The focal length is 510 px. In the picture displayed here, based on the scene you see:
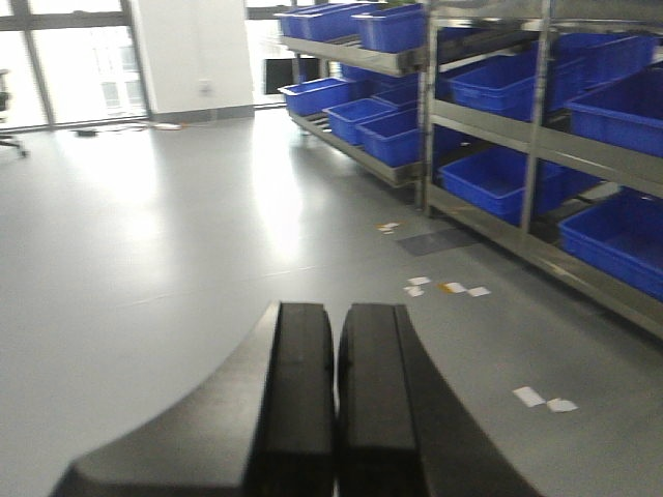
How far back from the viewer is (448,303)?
178.9 cm

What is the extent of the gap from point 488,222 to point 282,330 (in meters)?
2.123

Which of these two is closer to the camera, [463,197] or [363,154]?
[463,197]

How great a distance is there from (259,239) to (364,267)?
53.6cm

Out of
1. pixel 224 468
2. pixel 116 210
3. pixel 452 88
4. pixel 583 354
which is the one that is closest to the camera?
pixel 224 468

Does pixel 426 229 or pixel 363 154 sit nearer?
pixel 426 229

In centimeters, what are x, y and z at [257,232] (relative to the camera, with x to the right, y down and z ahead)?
(-29.2, 2.9, 238.7)

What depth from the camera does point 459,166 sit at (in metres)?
2.310

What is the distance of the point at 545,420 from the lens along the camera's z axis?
129.9 centimetres

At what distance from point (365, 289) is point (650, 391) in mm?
905

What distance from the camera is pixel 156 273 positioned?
6.737 feet

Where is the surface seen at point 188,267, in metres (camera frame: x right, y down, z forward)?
(-0.539, 0.169, 2.094)

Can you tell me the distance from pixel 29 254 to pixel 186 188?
0.939 meters

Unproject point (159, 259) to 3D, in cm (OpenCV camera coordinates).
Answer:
(-68.0, 14.0, 217.0)

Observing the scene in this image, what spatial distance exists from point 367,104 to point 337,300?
6.045 feet

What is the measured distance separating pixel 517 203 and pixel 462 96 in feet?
1.625

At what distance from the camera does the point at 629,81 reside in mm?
1633

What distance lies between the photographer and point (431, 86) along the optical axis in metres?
2.278

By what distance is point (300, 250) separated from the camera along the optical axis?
7.257ft

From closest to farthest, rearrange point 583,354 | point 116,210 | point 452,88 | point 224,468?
1. point 224,468
2. point 583,354
3. point 452,88
4. point 116,210

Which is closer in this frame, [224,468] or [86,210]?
[224,468]

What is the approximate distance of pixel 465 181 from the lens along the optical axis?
2162 millimetres

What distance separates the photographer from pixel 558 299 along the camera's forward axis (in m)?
1.771
